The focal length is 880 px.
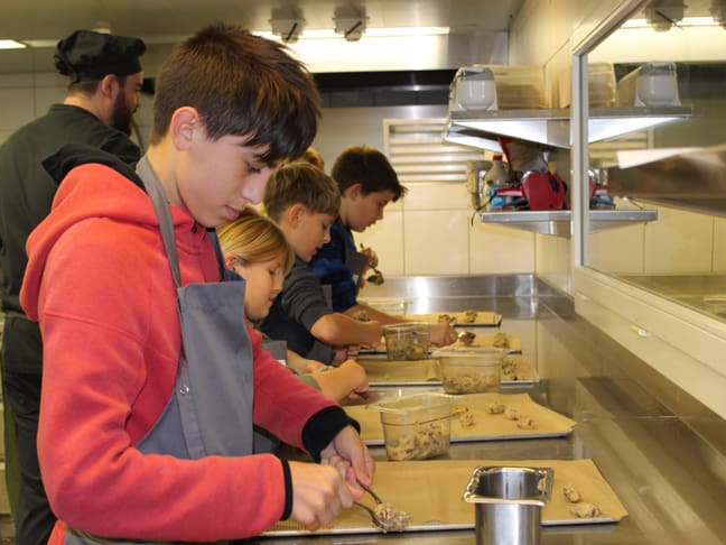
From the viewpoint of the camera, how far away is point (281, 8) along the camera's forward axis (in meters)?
3.63

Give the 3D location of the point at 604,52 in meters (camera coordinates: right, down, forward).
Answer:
(0.49, -0.45, 1.79)

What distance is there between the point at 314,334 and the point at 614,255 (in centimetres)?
75

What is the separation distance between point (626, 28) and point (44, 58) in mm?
3550

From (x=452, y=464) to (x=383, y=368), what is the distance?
842 mm

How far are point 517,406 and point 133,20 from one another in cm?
284

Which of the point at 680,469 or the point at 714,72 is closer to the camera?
the point at 714,72

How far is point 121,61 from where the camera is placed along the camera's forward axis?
87.4 inches

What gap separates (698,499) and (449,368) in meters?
0.74

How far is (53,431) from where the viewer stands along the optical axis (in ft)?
2.38

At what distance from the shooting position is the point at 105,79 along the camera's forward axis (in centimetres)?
220

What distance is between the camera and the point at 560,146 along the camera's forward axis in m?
2.43

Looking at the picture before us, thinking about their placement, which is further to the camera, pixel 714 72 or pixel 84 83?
pixel 84 83

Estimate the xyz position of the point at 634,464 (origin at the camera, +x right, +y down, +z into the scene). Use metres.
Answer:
(0.41, 0.29, 1.32)

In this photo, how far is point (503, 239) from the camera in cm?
422

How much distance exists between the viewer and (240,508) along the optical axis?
0.77 m

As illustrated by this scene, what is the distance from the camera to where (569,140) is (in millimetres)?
2309

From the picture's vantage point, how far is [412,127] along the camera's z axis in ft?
14.3

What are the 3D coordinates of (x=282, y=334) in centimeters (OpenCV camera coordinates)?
(-20, 16, 224)

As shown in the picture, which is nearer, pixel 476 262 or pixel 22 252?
pixel 22 252

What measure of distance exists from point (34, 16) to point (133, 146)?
6.09ft

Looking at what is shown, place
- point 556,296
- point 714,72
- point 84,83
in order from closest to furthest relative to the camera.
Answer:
point 714,72
point 84,83
point 556,296

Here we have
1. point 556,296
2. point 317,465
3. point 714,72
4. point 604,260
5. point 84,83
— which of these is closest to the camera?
point 317,465
